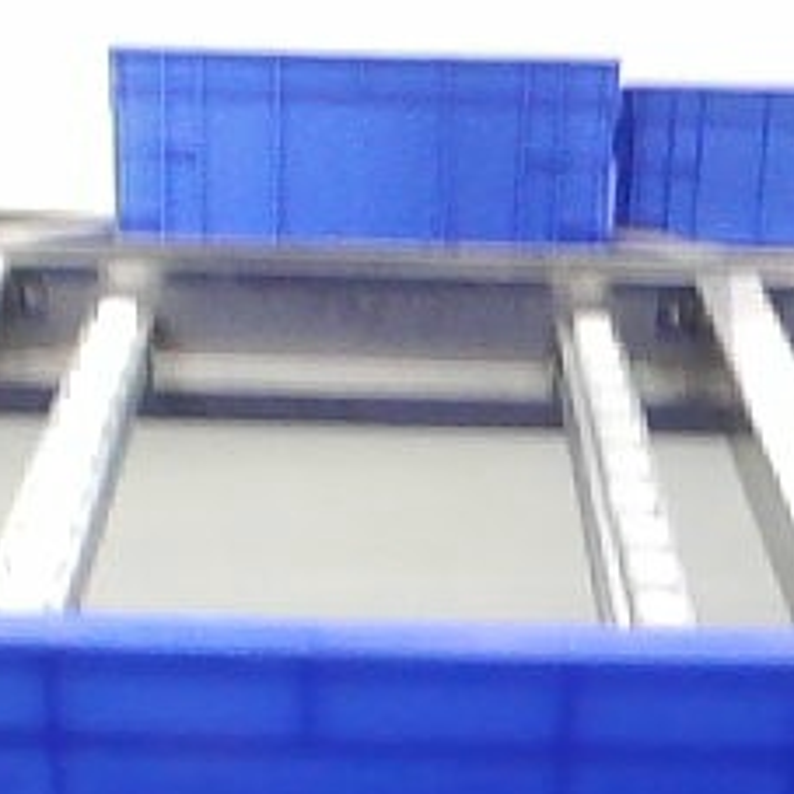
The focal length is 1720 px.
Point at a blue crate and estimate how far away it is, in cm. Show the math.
Location: (271, 148)
Endpoints: (118, 142), (610, 157)
Apparent size = √((610 − 118)² + (157 − 142)²) = 492 px
Actual size ≈ 42.1 cm
Distance = focal length × actual size ÷ apparent size = 1720 × 42.1 ÷ 492 = 147.2 cm
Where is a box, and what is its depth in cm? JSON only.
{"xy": [739, 166], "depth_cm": 180.5}
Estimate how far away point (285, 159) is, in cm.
147.3
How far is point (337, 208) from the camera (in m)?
1.486
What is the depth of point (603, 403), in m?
1.020
